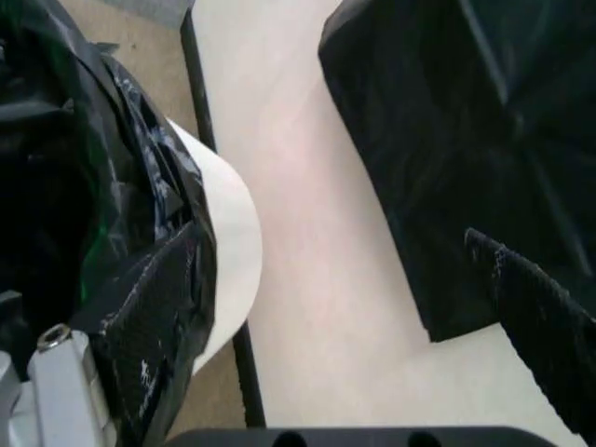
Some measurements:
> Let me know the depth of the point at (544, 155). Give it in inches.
Approximately 8.1 in.
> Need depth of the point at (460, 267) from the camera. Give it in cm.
Approximately 24.5 cm.
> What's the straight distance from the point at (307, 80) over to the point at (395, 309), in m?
Approximately 0.268 m.
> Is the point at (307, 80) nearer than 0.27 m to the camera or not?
No.
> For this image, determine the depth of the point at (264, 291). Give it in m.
Approximately 0.520 m.
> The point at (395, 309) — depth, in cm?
Approximately 32.7 cm.
